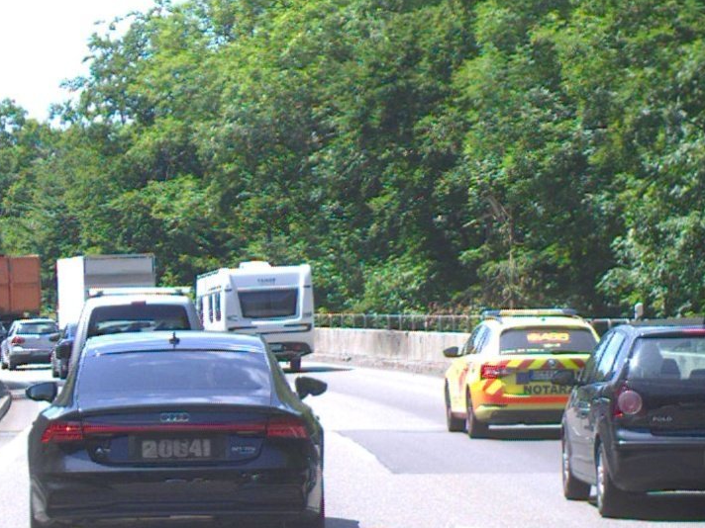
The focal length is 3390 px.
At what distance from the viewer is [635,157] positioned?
239ft

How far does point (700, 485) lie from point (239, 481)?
16.1 ft

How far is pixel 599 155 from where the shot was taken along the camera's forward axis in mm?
71965

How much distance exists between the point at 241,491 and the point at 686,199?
194 feet

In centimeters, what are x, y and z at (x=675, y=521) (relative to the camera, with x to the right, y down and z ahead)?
(238, 189, 2510)

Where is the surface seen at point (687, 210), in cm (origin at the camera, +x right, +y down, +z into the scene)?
(771, -123, 7868)

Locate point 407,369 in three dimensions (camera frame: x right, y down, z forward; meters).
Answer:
(1.28, 2.46, 79.42)

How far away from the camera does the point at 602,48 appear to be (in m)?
71.5

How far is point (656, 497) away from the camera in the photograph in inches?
951

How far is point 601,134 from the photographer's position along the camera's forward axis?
72450mm

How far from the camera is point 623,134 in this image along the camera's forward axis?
72.1m

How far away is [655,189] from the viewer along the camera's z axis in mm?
73078

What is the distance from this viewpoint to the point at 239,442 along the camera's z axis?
66.5 feet

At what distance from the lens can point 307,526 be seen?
20.3 metres
